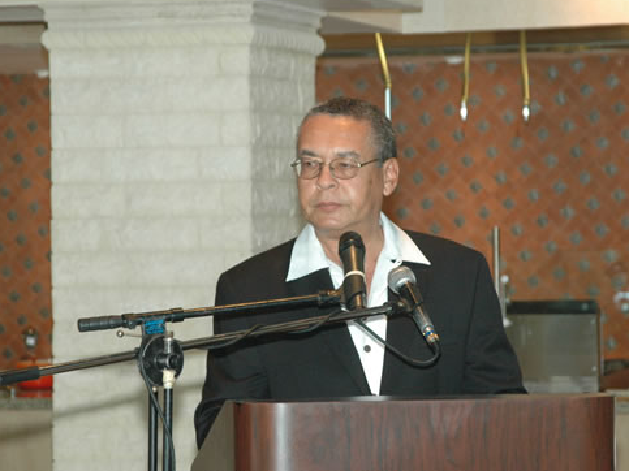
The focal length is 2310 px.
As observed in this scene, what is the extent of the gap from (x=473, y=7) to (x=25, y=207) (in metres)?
5.57

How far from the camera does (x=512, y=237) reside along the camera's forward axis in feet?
41.8

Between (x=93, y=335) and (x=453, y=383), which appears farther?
(x=93, y=335)

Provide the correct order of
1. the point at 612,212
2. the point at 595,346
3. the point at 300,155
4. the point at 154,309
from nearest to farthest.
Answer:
the point at 300,155
the point at 154,309
the point at 595,346
the point at 612,212

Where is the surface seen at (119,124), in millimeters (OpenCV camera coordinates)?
(-632, -361, 7474)

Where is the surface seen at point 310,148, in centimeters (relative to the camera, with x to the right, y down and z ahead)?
(-1, -17, 452)

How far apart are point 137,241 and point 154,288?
6.5 inches

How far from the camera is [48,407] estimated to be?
977cm

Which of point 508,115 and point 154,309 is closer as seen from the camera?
point 154,309

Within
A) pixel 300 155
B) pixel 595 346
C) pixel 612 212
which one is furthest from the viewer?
pixel 612 212

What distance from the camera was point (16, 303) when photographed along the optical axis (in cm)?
1355

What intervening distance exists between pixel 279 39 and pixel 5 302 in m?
6.40

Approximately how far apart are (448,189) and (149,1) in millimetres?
5830

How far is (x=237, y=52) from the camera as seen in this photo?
7.31 metres

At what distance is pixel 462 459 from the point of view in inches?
128

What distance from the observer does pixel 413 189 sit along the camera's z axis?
12955mm

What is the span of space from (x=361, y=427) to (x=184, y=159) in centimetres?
424

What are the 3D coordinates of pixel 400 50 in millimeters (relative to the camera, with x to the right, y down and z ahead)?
(466, -1007, 12512)

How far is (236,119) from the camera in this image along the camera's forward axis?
7344 millimetres

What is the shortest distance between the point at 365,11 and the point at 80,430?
5.99 ft

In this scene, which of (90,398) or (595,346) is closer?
(90,398)

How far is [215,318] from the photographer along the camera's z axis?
4463 mm

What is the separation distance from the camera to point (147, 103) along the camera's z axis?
744cm
